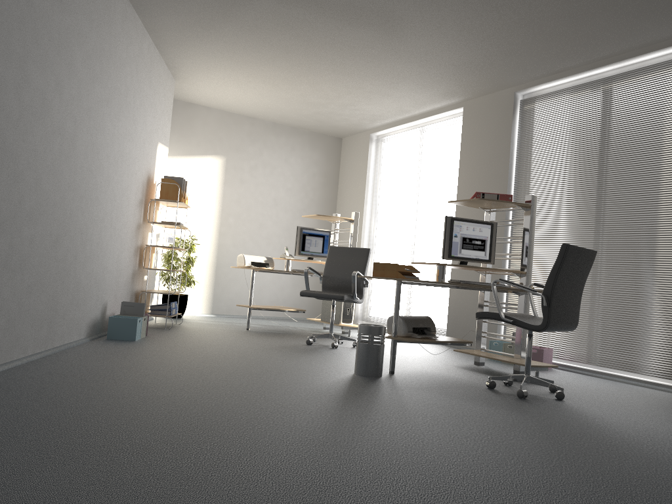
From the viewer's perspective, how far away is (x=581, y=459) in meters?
2.52

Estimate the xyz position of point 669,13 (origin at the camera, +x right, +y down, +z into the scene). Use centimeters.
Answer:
(263, -188, 458)

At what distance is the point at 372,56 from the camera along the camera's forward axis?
19.6ft

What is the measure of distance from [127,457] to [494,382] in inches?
111

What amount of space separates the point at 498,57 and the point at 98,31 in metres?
3.65

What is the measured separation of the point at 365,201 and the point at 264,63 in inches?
118

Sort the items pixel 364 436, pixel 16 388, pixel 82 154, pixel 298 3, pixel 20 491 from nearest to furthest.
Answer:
pixel 20 491, pixel 364 436, pixel 16 388, pixel 82 154, pixel 298 3

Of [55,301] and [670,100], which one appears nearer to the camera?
[55,301]

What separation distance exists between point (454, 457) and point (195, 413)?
1.20m

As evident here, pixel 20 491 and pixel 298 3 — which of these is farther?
pixel 298 3

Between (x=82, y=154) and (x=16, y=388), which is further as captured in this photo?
(x=82, y=154)

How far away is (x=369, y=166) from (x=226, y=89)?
2482mm

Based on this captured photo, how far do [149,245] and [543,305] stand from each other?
13.7 ft

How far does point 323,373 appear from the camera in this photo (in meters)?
4.19

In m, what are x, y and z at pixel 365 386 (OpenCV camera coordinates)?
(0.19, 0.88, 3.84)

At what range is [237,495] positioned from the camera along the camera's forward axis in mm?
1787

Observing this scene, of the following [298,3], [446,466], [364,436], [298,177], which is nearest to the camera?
[446,466]

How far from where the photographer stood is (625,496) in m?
2.09

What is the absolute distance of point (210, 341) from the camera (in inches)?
216

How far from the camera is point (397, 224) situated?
837cm

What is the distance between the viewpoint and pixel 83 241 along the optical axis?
14.9ft

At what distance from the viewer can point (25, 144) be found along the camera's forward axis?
345cm

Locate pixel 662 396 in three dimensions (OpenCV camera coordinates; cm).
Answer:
(253, 111, 450)
